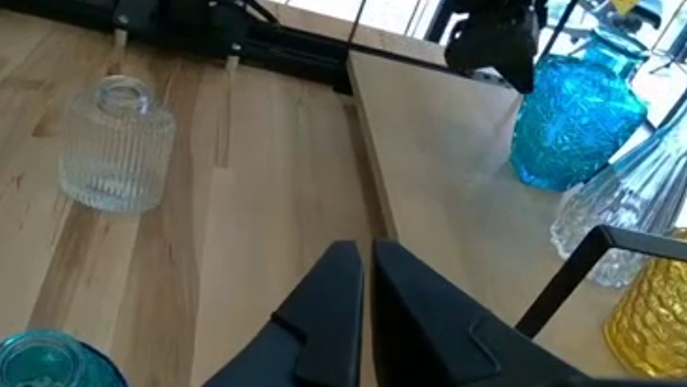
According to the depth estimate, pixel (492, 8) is sixteen inches from the camera.
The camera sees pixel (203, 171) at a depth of eighteen inches.
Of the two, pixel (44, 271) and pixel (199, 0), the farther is pixel (199, 0).
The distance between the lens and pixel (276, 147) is twenty inches.
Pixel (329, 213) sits eighteen inches from the camera.
